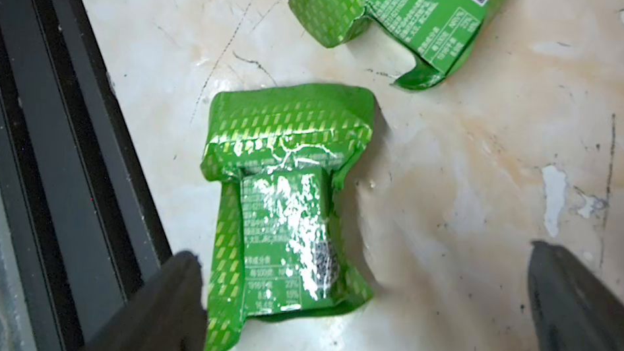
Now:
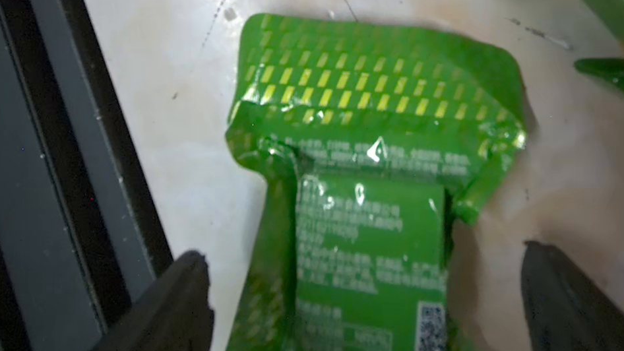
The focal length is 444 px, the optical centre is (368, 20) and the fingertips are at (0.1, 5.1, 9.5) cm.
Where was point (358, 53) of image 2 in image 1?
[274, 103]
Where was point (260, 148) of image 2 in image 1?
[222, 173]
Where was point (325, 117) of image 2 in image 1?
[257, 144]
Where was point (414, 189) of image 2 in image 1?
[308, 173]
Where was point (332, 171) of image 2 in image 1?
[263, 175]
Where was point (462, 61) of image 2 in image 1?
[334, 96]
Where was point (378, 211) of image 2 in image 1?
[287, 190]
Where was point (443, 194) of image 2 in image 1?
[324, 173]
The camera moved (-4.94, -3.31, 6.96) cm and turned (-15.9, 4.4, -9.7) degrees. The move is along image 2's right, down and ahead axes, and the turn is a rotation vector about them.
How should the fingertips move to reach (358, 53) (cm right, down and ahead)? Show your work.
Match in image 1: (274, 103)
Lens distortion: small
Without the rotation = (274, 103) rotated by (15.9, -4.4, 9.7) degrees = (236, -41)
Parallax in x = 236 - 358 = -122 px
Pixels from centre = 236 - 368 = -132 px
Depth = (focal length * move right - pixels from centre * move ahead) / parallax = (444 * (-4.94) - (-132) * 6.96) / (-122) = (-2193.36 - (-918.72)) / (-122) = -1274.64 / (-122) = 10.4 cm
Right of the camera = (x - centre x) * depth / focal length = (358 - 368) * 10.4 / 444 = -0.2 cm
Down from the camera = (y - centre y) * depth / focal length = (53 - 20) * 10.4 / 444 = 0.8 cm
From the fingertips = (right, down, depth) - fingertips = (-0.2, 0.8, 10.4) - (0.1, 5.1, 9.5) = (-0.3, -4.3, 0.9) cm
If I closed now, would that point be between the fingertips? no
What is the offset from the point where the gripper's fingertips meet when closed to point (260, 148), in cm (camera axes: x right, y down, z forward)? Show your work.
Match in image 1: (222, 173)
Lens distortion: small
Without the rotation = (222, 173) rotated by (15.9, -4.4, 9.7) degrees = (178, 19)
Parallax in y = 19 - 148 = -129 px
Pixels from centre = 19 - 20 = -1 px
Depth = (focal length * move down - pixels from centre * move ahead) / parallax = (444 * (-3.31) - (-1) * 6.96) / (-129) = (-1469.64 - (-6.96)) / (-129) = -1462.68 / (-129) = 11.3 cm
Right of the camera ~ -2.8 cm
Down from the camera ~ 3.1 cm
From the fingertips = (right, down, depth) - fingertips = (-2.8, 3.1, 11.3) - (0.1, 5.1, 9.5) = (-2.9, -2.0, 1.8) cm
If I closed now, would that point be between the fingertips? no
